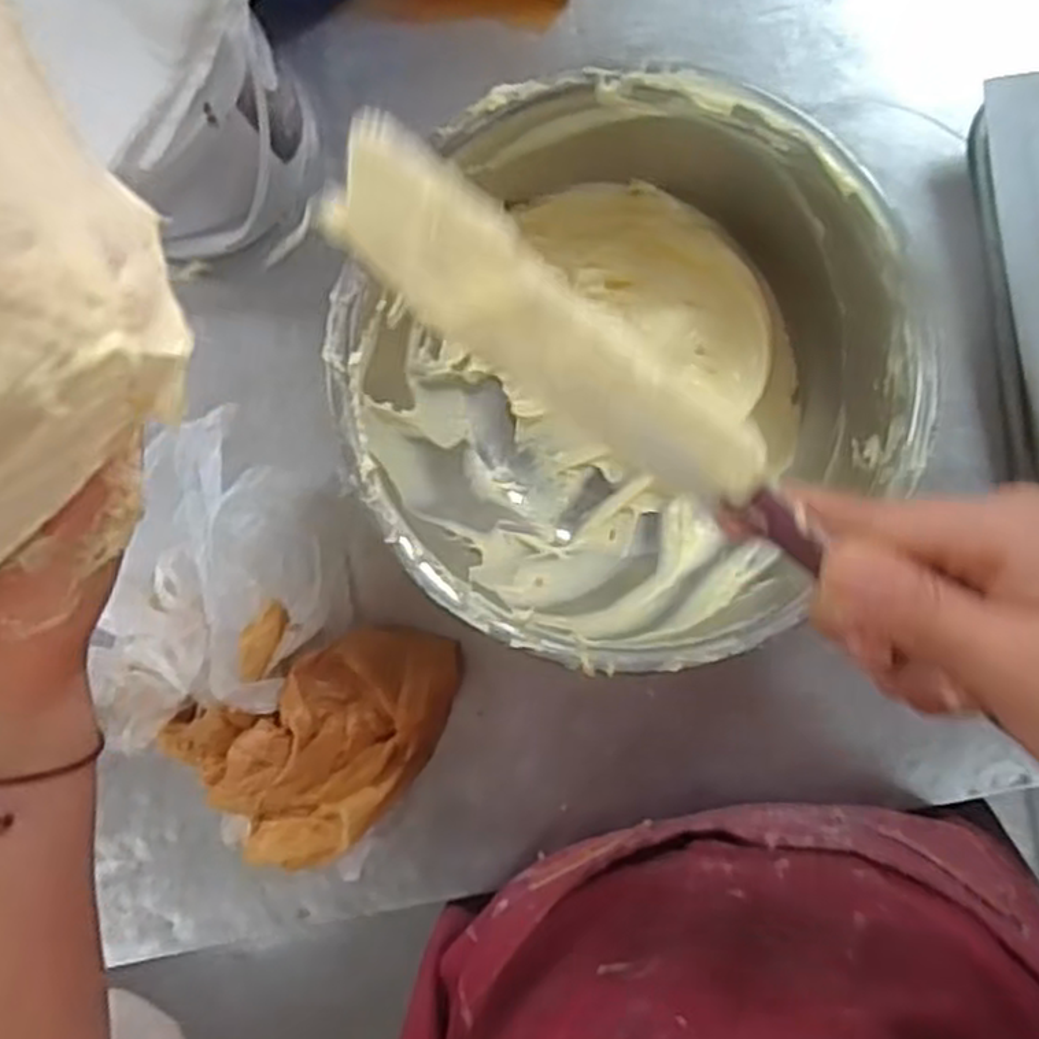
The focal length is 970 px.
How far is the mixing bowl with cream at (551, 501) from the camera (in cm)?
49.4
